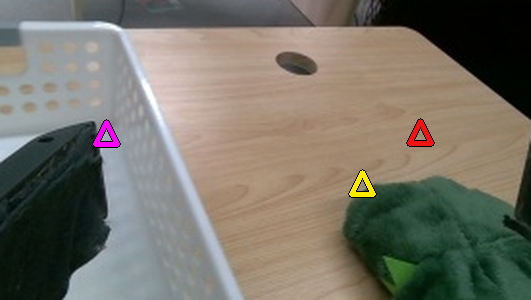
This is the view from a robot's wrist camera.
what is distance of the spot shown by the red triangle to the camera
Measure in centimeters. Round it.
43 cm
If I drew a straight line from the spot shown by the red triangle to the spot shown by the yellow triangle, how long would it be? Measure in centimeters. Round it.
12 cm
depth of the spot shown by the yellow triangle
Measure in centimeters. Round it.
35 cm
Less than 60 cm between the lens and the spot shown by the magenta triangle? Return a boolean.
True
